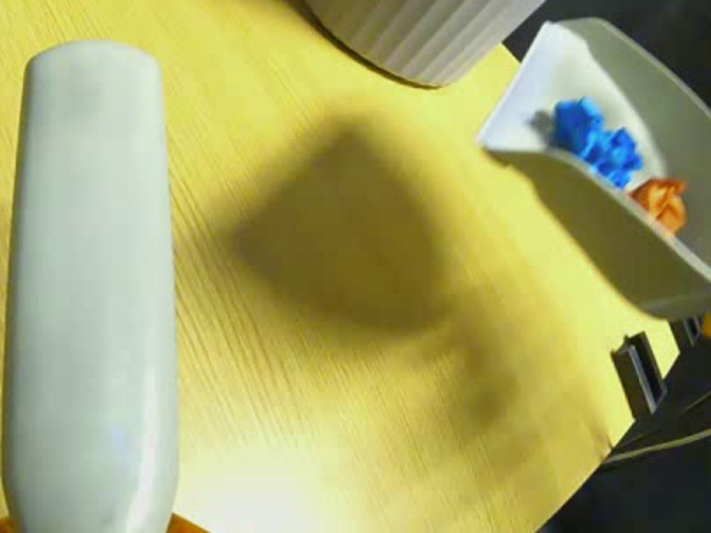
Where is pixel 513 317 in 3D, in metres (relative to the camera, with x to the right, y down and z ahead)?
(0.112, 0.038, 0.379)

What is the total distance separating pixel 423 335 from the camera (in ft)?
1.068

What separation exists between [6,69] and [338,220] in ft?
0.711

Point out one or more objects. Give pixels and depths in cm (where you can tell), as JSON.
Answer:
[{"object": "dustpan", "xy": [692, 208]}, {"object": "small broom", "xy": [90, 324], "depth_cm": 9.9}]

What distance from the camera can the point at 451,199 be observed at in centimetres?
39.6

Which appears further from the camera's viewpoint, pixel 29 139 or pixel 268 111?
pixel 268 111

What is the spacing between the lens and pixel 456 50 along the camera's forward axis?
1.334 feet

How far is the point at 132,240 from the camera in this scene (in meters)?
0.110

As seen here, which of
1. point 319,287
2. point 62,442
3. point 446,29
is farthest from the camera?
point 446,29

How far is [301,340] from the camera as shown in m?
0.279

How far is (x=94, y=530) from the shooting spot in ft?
0.283

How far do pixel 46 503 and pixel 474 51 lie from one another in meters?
0.432

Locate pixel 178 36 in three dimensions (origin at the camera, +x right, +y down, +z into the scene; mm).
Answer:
(-105, -177, 338)

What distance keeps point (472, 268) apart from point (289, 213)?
0.452ft

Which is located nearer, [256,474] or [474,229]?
[256,474]

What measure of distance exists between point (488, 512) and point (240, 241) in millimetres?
231

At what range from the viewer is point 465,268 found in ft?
1.216

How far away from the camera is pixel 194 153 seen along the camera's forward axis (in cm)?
29.5
